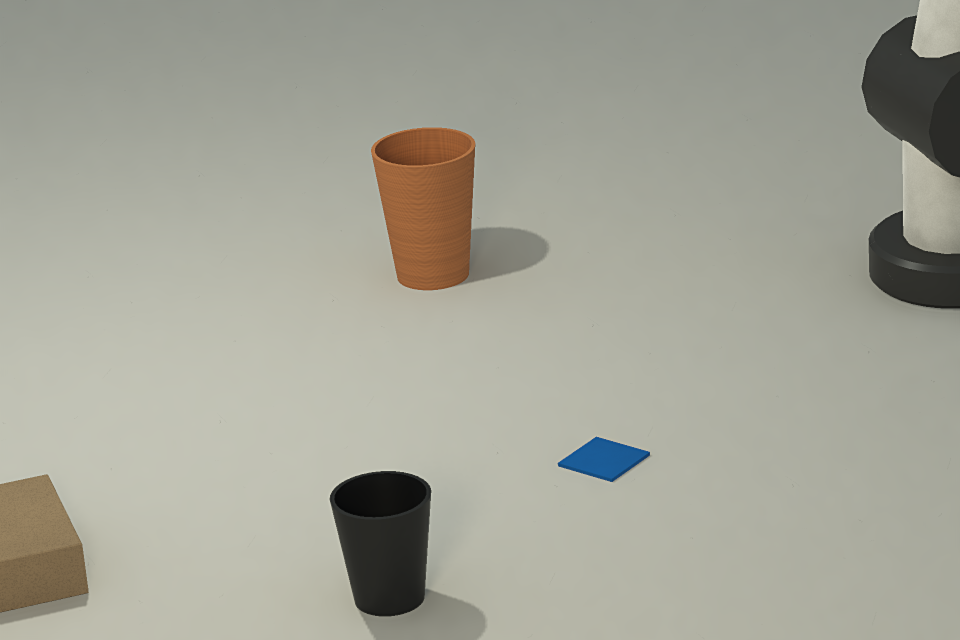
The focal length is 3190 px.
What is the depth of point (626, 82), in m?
2.881
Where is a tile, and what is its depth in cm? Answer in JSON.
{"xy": [604, 459], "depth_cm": 221.4}
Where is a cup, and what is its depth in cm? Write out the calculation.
Position in the image: (427, 203)
Endpoints: (423, 128), (423, 289)
Apparent span = 289 - 128 = 161 px
Actual span ≈ 12.8 cm
Depth = focal length × actual span / apparent span = 3190 × 12.8 / 161 = 253.6 cm
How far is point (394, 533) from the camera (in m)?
2.010
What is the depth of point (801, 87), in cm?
284.2
